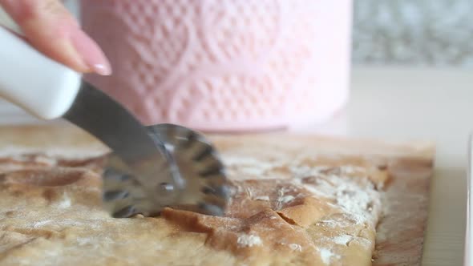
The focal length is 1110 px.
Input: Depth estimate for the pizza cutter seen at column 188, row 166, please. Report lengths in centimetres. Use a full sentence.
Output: The range from the camera to the pizza cutter seen at column 188, row 166 is 34.7 centimetres.
